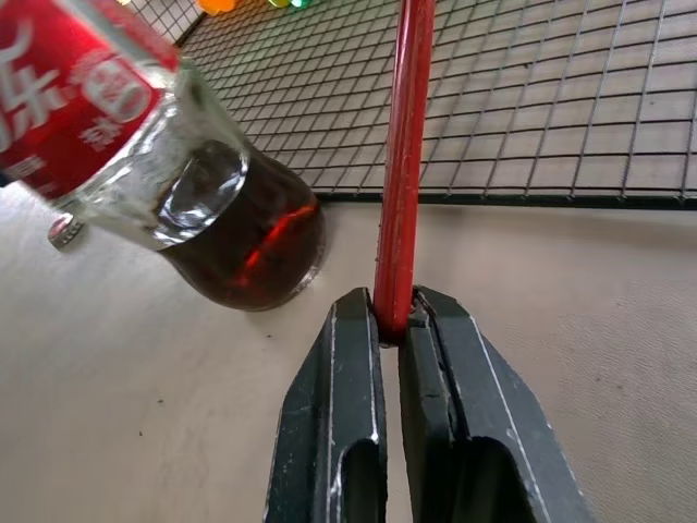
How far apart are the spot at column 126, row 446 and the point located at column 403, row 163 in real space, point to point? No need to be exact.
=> 158mm
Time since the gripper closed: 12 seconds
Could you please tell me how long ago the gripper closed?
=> 12 seconds
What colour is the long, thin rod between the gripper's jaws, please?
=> The rod is red.
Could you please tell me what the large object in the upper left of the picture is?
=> A glass bottle of dark drink
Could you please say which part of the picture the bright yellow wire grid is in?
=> The wire grid is black, not yellow; it's at the top.
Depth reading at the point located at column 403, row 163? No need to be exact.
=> 83mm
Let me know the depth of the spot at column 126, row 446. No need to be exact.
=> 167mm
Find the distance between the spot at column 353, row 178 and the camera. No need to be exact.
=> 182mm
